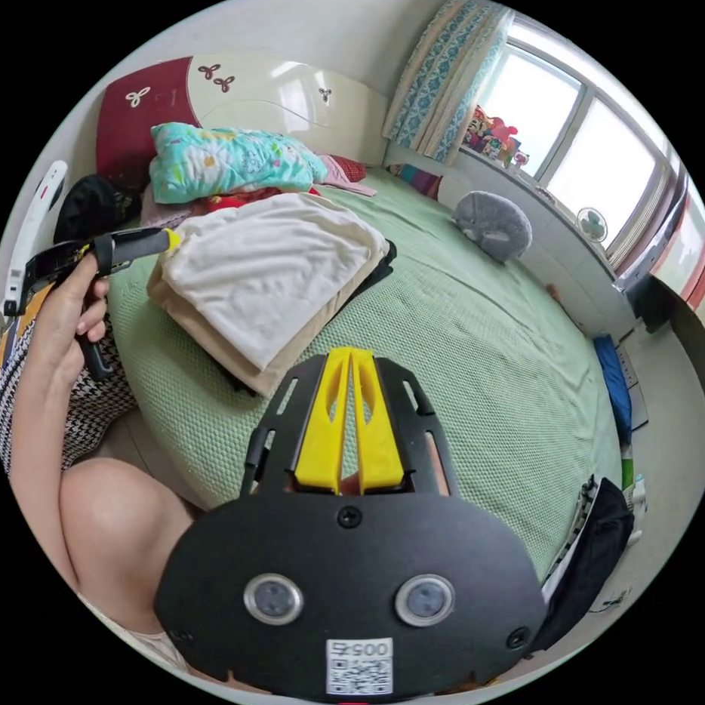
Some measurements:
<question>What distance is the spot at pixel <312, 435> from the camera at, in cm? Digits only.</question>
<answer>7.1</answer>
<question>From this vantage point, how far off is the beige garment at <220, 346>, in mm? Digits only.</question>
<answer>246</answer>
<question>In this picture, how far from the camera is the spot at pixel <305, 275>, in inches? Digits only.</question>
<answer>12.0</answer>
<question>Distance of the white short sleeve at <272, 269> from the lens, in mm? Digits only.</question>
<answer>285</answer>
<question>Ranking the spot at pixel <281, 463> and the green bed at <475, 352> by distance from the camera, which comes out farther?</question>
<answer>green bed at <475, 352></answer>
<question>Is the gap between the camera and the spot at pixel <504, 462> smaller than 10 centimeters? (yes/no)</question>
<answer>No</answer>
